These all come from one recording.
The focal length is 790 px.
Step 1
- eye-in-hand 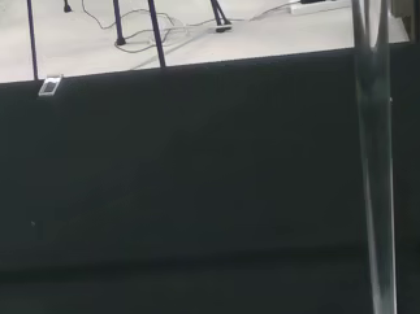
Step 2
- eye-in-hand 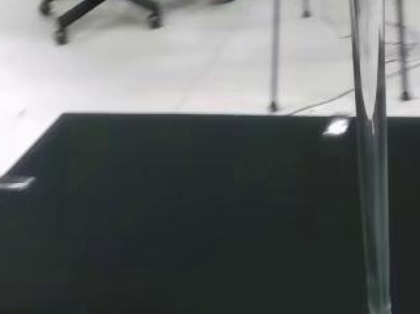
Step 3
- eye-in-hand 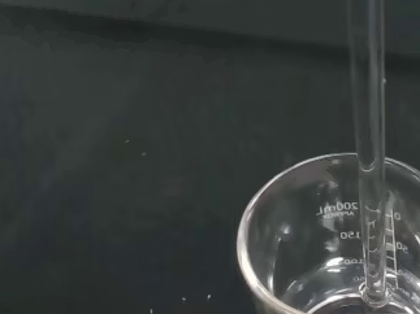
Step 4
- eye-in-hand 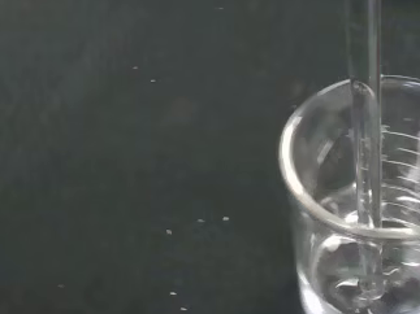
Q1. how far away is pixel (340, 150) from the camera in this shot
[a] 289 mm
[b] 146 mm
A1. [a] 289 mm

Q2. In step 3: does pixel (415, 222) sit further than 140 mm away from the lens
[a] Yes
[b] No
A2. [a] Yes

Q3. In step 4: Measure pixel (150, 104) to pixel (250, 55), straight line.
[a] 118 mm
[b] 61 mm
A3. [b] 61 mm

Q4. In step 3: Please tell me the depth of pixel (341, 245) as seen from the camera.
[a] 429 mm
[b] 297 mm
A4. [b] 297 mm

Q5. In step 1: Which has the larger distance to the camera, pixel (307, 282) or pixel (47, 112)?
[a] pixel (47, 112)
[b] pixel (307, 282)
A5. [a] pixel (47, 112)

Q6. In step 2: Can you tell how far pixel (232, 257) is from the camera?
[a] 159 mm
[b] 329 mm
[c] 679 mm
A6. [c] 679 mm

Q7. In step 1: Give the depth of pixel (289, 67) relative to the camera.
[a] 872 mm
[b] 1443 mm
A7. [a] 872 mm

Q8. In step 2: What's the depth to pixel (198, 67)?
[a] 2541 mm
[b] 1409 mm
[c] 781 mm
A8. [a] 2541 mm

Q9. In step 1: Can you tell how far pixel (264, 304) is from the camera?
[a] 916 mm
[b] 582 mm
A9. [b] 582 mm

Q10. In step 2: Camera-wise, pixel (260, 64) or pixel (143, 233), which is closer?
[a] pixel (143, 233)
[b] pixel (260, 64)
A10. [a] pixel (143, 233)

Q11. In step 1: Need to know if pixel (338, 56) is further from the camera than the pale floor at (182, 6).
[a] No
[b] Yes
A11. [a] No

